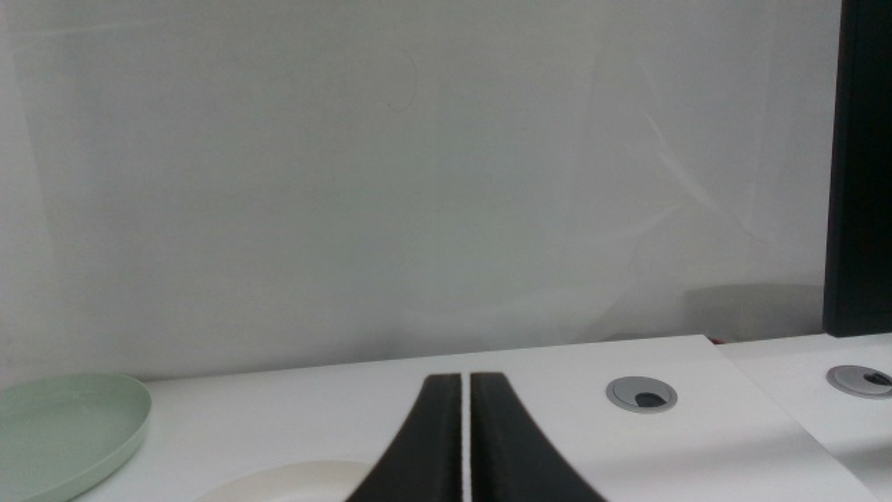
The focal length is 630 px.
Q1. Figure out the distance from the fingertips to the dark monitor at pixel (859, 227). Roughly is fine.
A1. 400 mm.

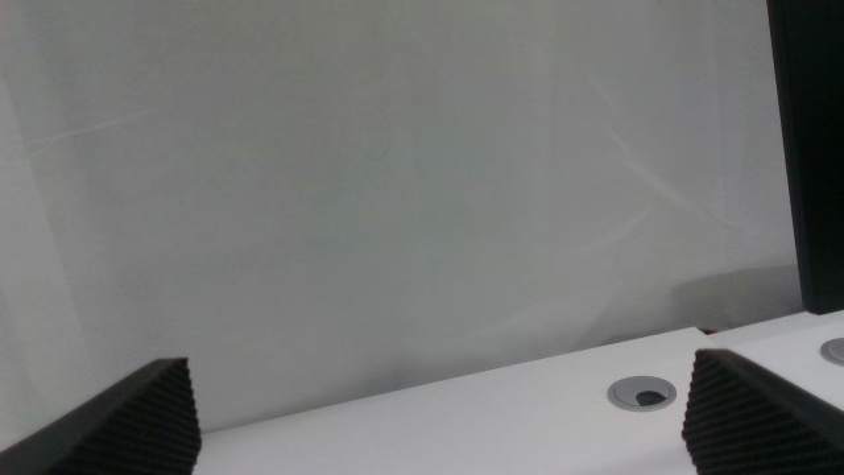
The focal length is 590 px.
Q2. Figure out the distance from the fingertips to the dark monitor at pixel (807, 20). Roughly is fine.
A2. 411 mm.

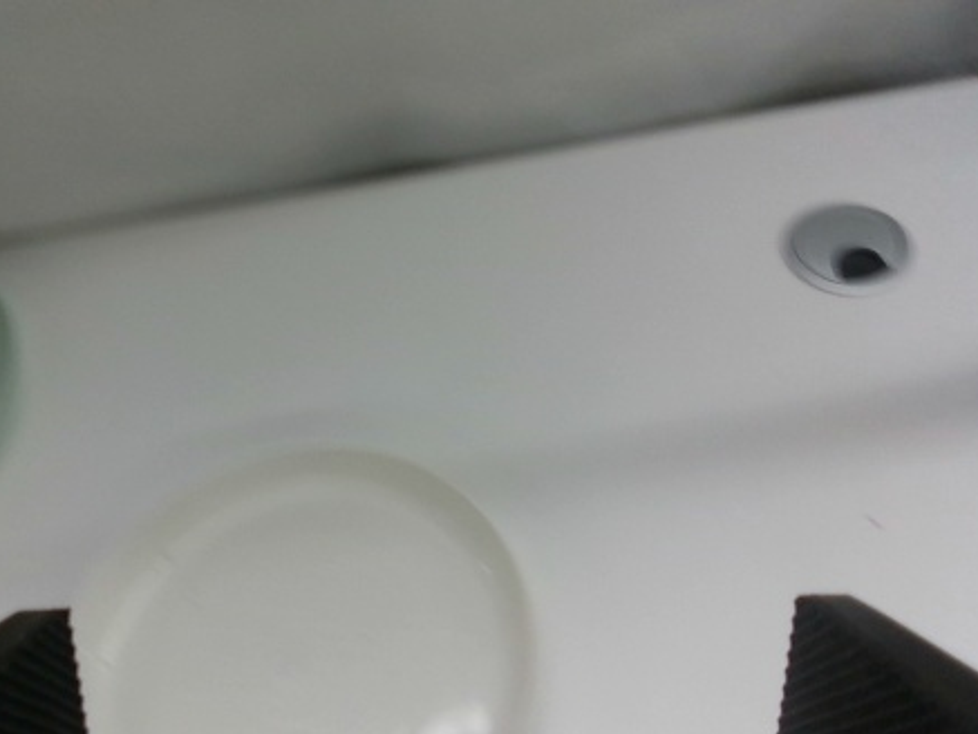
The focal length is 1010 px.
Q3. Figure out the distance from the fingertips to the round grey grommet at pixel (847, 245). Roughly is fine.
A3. 436 mm.

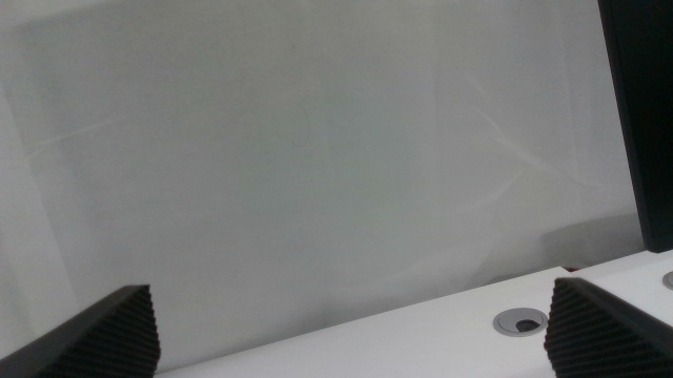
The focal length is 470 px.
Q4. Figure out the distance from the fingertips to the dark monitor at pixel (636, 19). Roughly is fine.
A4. 412 mm.

